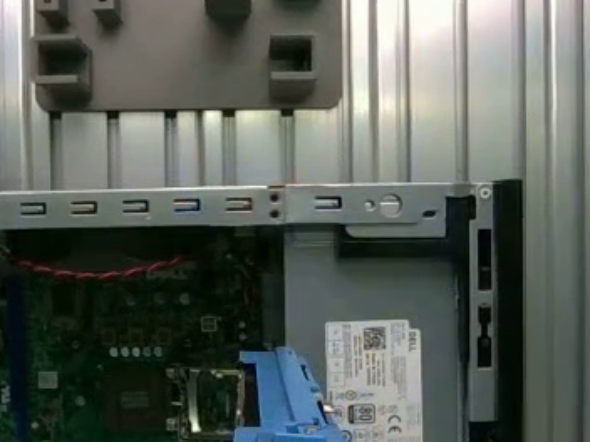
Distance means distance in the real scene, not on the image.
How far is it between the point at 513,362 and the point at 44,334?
295 mm

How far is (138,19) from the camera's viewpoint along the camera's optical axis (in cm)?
44.6

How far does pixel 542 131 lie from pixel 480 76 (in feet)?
0.187

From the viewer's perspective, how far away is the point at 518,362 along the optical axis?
11.46 inches

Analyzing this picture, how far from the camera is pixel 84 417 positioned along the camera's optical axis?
0.427m

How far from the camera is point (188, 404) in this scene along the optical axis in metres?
0.429

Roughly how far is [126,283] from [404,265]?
8.23 inches

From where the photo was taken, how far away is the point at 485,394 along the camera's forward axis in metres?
0.292

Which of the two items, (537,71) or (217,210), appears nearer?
(217,210)

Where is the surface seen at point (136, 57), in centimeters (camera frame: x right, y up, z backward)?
(-10.7, 11.0, -44.6)

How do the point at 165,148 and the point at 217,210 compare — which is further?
the point at 165,148

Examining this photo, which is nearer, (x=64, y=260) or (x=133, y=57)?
(x=64, y=260)

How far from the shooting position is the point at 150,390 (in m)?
0.430

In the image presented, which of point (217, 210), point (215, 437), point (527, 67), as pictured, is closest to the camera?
point (217, 210)

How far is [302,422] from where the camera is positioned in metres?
0.154

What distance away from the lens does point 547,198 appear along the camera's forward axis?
46.9 centimetres

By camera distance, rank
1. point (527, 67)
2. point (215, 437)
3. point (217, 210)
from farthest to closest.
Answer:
point (527, 67) → point (215, 437) → point (217, 210)

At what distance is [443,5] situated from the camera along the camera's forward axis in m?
0.468

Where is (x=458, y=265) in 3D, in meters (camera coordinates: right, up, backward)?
(0.072, -0.020, -0.300)

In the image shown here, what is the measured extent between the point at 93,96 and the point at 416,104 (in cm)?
22.0

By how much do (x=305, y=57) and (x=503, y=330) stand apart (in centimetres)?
22.1

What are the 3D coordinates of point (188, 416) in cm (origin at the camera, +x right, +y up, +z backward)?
(-7.0, -12.9, -42.9)

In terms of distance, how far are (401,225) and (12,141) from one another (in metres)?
0.293
